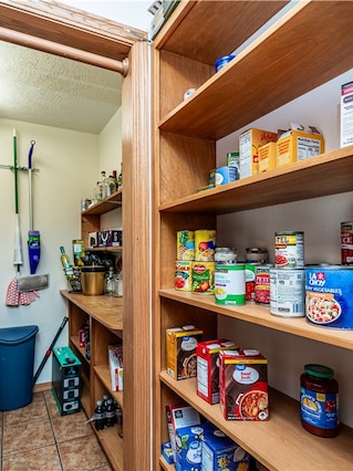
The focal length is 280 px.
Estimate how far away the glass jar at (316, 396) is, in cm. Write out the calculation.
Endpoints: (318, 364), (319, 436)
Physical size ≈ 17.9 cm
Apparent size = √((319 - 318)² + (436 - 364)²) = 72 px
Distance from the camera = focal length · physical size / apparent size = 280 · 17.9 / 72 = 69.6 cm
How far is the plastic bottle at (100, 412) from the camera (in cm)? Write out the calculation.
Endpoints: (100, 400), (100, 430)
Physical size ≈ 19.8 cm
Apparent size = 430 - 400 = 30 px
Distance from the camera = focal length · physical size / apparent size = 280 · 19.8 / 30 = 184.8 cm
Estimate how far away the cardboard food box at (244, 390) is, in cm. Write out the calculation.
Endpoints: (244, 350), (244, 420)
Physical size ≈ 19.6 cm
Apparent size = 420 - 350 = 70 px
Distance from the camera = focal length · physical size / apparent size = 280 · 19.6 / 70 = 78.4 cm
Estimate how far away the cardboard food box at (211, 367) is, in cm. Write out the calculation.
Endpoints: (225, 339), (203, 400)
Physical size ≈ 19.8 cm
Apparent size = √((225 - 203)² + (400 - 339)²) = 65 px
Distance from the camera = focal length · physical size / apparent size = 280 · 19.8 / 65 = 85.3 cm
